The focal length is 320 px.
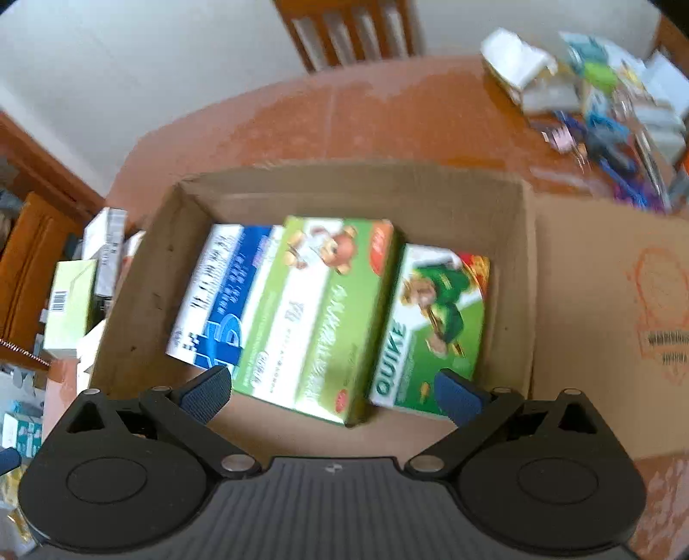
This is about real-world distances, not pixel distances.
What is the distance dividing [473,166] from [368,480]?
0.332 meters

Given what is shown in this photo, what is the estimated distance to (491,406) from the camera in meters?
0.078

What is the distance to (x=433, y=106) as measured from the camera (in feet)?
1.152

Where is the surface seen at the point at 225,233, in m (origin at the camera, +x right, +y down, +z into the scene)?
(-0.109, -0.063, 0.307)

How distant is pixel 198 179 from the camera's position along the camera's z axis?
0.849 feet

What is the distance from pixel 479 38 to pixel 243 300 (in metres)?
1.114

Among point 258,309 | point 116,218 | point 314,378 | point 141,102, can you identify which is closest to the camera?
point 314,378

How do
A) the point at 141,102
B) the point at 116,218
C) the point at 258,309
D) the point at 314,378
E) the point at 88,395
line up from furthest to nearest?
1. the point at 141,102
2. the point at 116,218
3. the point at 258,309
4. the point at 314,378
5. the point at 88,395

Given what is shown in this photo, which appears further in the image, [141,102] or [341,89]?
[141,102]

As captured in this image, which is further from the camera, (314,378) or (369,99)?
(369,99)

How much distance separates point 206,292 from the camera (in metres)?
0.286

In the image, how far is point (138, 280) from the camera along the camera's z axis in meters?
0.246

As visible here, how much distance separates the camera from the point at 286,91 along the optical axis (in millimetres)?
461

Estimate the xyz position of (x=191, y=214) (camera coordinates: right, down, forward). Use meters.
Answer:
(-0.142, -0.081, 0.291)

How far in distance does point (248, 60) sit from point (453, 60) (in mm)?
881

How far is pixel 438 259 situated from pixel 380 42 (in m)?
0.952

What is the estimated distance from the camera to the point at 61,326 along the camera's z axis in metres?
0.309

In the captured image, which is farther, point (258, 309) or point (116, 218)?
point (116, 218)

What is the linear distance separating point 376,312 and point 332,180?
101 mm

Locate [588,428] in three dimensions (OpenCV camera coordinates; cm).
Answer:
(7.0, 3.6, 6.1)

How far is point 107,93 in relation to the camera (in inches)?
39.11

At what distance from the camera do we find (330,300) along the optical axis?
0.756ft

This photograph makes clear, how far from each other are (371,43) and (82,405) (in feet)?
3.755
